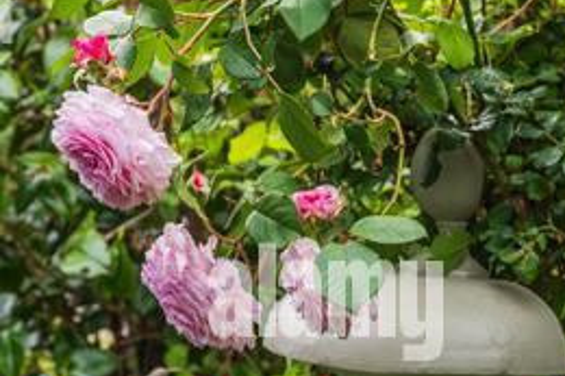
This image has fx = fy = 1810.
Out of the carved stone finial located at (x=448, y=181) and the pink rose located at (x=114, y=148), the one further from the camera is the carved stone finial.
The real-world width of the carved stone finial located at (x=448, y=181) is close to 7 cm.
Measured in 3D, the distance from the pink rose located at (x=114, y=148) to the carved stone finial located at (x=448, y=181) is 36 cm.
